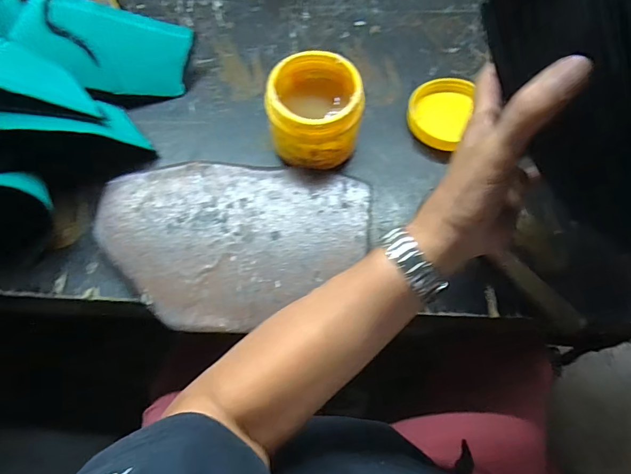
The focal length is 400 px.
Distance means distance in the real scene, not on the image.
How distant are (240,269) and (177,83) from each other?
0.244 meters

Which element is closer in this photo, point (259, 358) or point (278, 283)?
point (259, 358)

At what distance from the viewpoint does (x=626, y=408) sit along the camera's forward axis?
1033 millimetres

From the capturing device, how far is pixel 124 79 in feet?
1.451

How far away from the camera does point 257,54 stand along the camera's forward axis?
1.637 feet

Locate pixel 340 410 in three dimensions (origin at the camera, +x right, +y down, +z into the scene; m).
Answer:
(0.058, 0.406, 0.934)

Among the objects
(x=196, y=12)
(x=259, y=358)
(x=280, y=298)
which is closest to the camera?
(x=259, y=358)

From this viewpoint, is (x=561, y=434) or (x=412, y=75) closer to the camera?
(x=412, y=75)

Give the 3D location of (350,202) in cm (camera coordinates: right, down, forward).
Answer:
(3.6, -3.6, 40.8)

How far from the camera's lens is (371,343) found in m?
0.267

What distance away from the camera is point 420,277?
0.837 feet

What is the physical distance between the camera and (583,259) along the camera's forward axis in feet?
1.284

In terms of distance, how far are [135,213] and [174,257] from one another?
0.062 m

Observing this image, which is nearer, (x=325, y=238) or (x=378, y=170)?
(x=325, y=238)

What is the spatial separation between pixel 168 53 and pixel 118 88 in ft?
0.223

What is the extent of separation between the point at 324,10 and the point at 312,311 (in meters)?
0.437

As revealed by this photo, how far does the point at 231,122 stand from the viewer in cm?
46.3

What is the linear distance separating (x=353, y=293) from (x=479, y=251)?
8.5 centimetres

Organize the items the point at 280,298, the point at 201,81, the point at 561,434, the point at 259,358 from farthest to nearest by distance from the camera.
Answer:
the point at 561,434 → the point at 201,81 → the point at 280,298 → the point at 259,358

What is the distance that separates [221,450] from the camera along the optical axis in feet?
0.695

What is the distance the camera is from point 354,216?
1.317 feet

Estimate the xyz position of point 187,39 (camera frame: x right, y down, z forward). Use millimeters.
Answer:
(-146, -224, 452)

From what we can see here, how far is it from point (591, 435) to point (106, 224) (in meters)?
1.209
